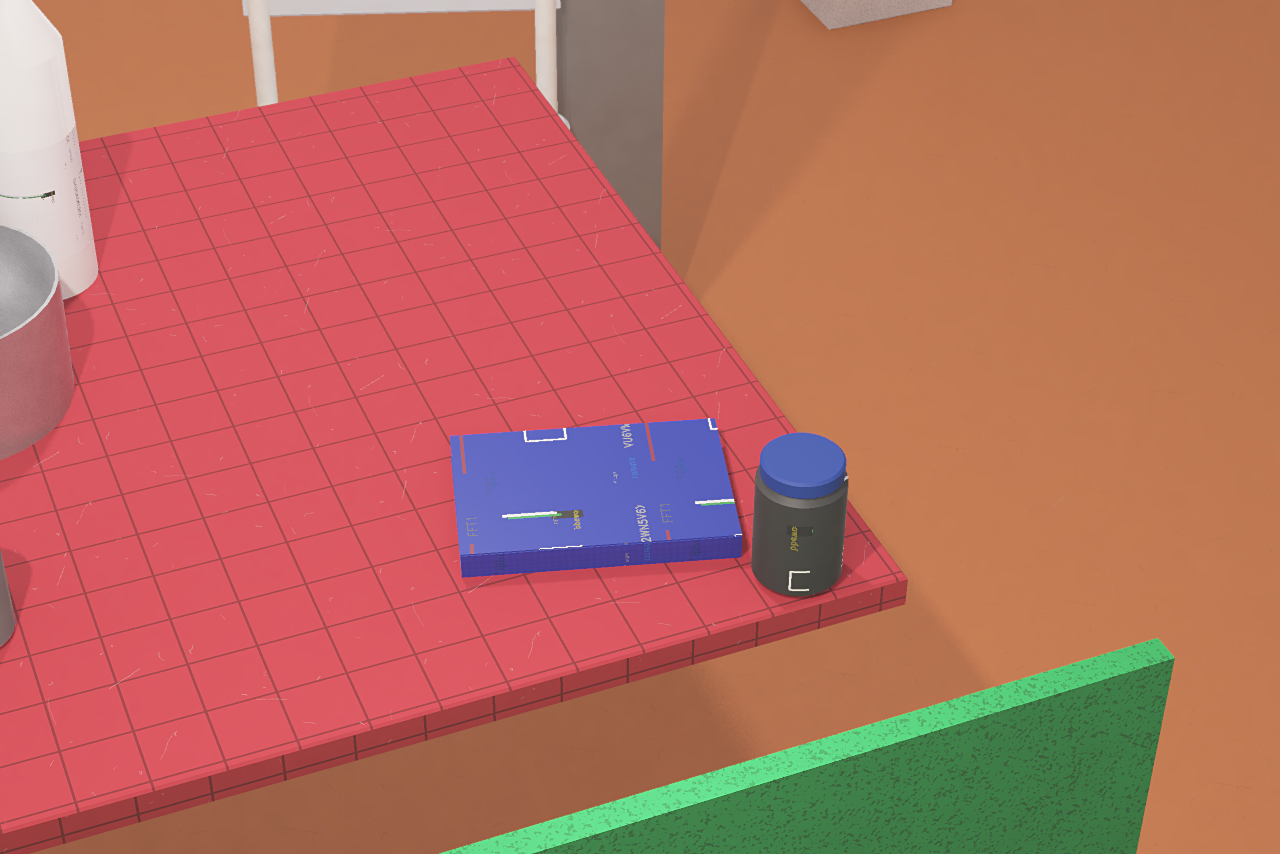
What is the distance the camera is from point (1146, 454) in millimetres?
3484

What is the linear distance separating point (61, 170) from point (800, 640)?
1399 millimetres

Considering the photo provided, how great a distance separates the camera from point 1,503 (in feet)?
6.291

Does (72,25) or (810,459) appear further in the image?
(72,25)

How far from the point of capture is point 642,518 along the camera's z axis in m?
1.874

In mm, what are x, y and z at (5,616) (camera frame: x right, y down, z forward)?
(-467, 139, 1776)

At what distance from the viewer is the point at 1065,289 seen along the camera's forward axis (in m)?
3.812

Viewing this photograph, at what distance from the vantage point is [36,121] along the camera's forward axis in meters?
2.029

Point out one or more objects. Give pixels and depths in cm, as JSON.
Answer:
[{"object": "jar", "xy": [799, 514], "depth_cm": 178.0}]

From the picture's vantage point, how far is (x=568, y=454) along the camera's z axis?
193.6 cm

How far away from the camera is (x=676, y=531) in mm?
1862

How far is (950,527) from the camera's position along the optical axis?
3.353m

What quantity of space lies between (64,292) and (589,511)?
0.566 metres

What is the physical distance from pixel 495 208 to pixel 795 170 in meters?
1.879

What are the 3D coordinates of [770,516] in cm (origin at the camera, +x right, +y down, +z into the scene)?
(9.7, 6.6, 179.4)

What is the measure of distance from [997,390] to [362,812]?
1.219m

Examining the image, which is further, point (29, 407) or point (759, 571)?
point (29, 407)

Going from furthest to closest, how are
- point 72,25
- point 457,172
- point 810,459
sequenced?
point 72,25 → point 457,172 → point 810,459
